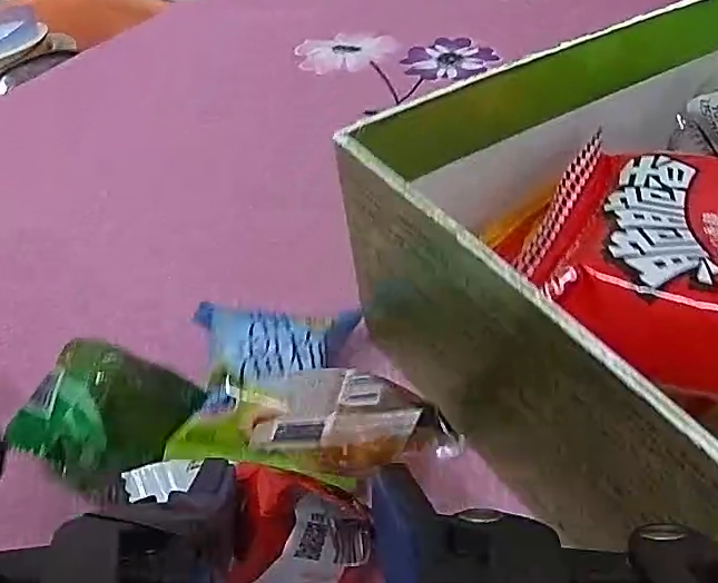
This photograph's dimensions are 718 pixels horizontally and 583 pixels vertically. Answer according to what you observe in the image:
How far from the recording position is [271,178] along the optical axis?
32.9 cm

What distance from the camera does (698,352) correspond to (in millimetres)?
170

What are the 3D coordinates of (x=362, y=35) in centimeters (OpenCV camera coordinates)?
(0.3, -13.7, 43.2)

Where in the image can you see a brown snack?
(337, 426)

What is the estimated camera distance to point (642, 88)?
26.2 cm

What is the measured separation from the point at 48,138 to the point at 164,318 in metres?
0.17

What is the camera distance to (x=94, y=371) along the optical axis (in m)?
0.20

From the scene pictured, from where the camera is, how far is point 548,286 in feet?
0.63

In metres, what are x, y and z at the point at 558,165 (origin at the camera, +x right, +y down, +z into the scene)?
(0.063, -0.040, 0.257)

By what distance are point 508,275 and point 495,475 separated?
0.231 ft

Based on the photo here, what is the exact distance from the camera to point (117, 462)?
19.7cm

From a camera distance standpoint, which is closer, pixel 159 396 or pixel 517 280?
pixel 517 280

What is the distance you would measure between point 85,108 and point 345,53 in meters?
0.14

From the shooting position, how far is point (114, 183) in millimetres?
342

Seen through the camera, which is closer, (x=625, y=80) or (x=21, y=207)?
(x=625, y=80)

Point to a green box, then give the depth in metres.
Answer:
[527, 376], 0.170 metres

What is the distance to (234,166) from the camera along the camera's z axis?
0.34m

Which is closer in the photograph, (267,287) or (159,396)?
(159,396)

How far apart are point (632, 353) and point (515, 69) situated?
0.306ft
